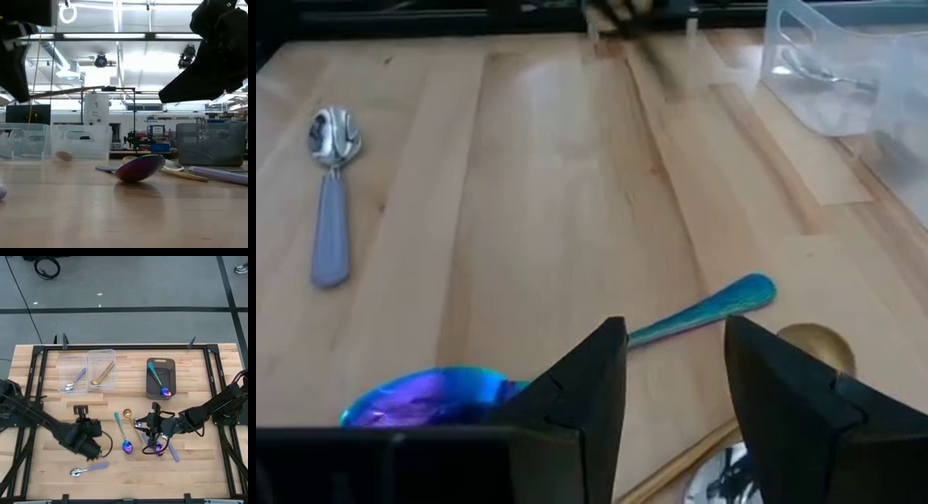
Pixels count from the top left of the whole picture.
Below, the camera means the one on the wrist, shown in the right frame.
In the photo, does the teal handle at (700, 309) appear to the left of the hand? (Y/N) N.
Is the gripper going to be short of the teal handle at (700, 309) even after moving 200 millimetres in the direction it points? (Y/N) N.
